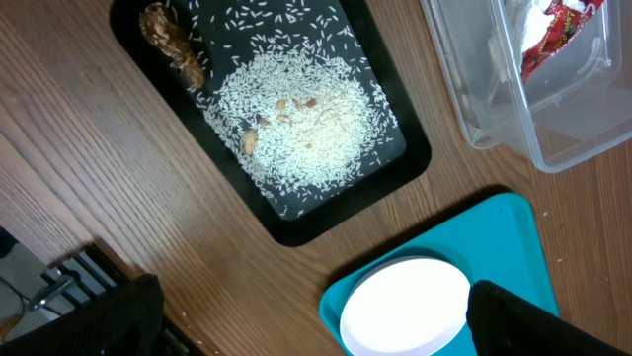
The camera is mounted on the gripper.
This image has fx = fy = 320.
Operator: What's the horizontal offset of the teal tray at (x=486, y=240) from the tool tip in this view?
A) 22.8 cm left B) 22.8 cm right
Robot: B
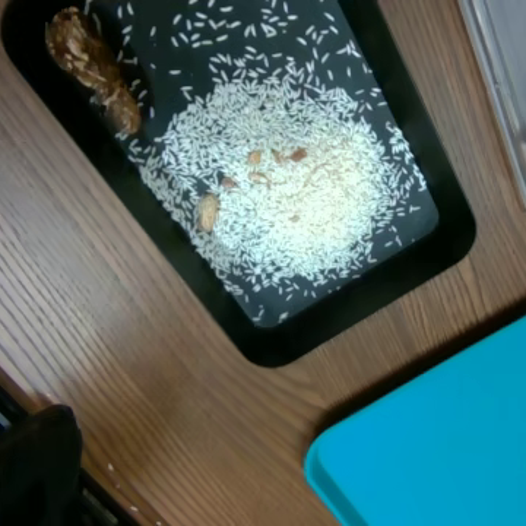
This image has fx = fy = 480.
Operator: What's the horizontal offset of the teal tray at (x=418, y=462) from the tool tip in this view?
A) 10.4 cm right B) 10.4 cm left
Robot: A
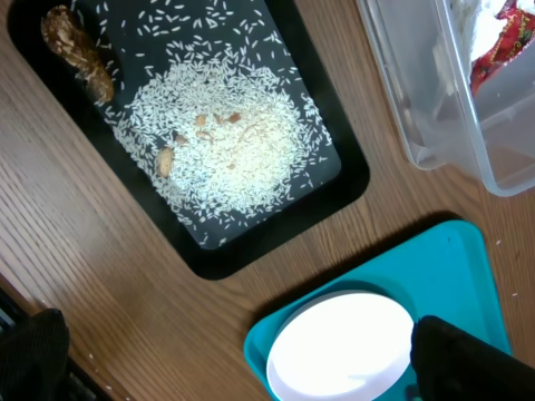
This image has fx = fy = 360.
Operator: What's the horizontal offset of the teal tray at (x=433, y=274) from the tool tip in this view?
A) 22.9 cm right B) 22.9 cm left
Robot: A
